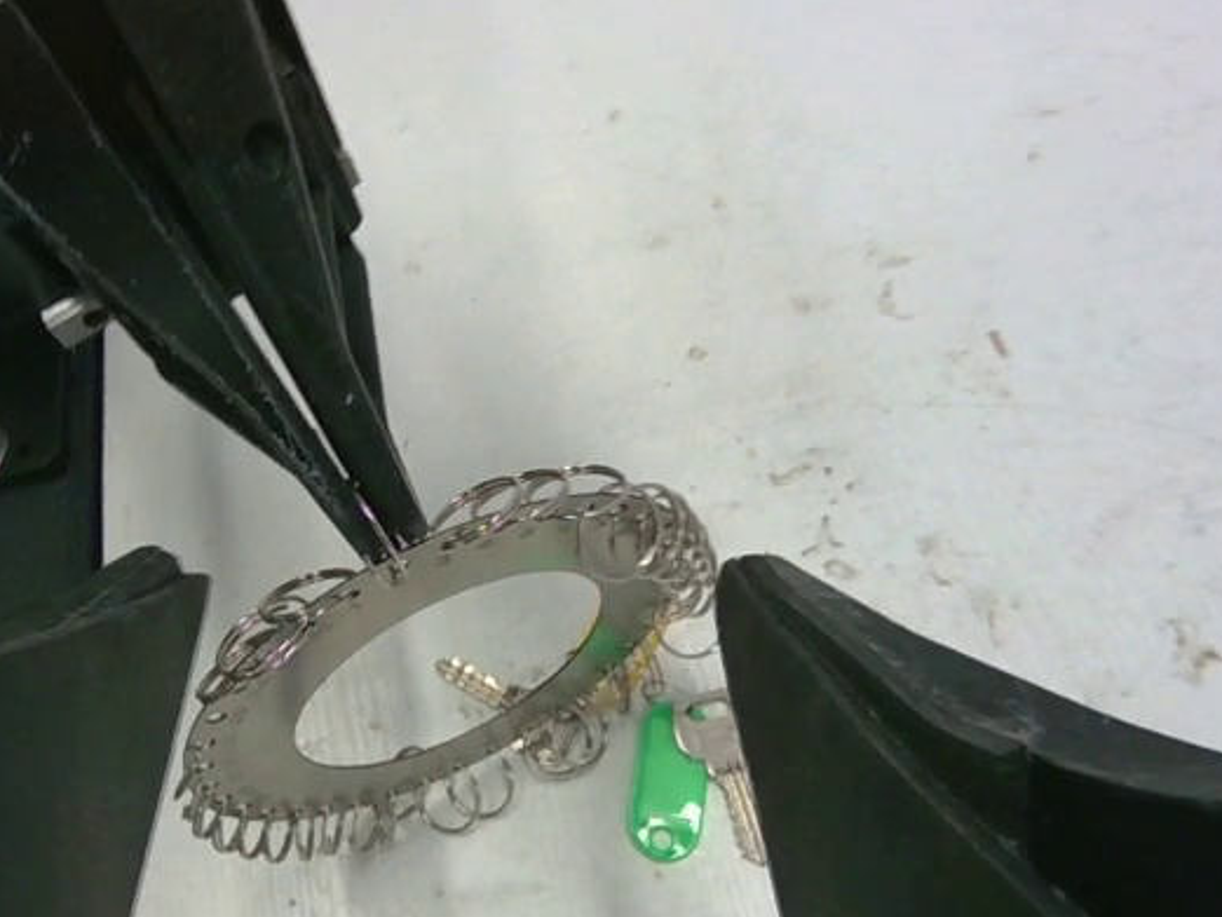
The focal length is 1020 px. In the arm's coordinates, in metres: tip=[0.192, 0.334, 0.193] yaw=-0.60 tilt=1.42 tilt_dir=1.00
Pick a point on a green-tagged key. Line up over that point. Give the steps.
Green-tagged key: at (667, 805)
Going straight down, the gripper lands at: (566, 828)
Gap right in the picture ≈ 0.031 m
Gap up in the picture ≈ 0.004 m
Picture right, in the arm's axes = (cos(yaw), sin(yaw)) = (cos(-0.60), sin(-0.60)) = (0.825, -0.565)
Picture up, in the arm's axes = (-sin(yaw), cos(yaw)) = (0.565, 0.825)
Move = gap right × picture right + gap up × picture up = 0.031 × (0.825, -0.565) + 0.004 × (0.565, 0.825) = (0.028, -0.014) m
Target = tip + move = (0.192, 0.334) + (0.028, -0.014) = (0.220, 0.320) m
Distance to move = √(0.028² + (-0.014)²) = 0.031 m
Lined up already (within 0.02 m)? 0.031 ≥ 0.02, so no
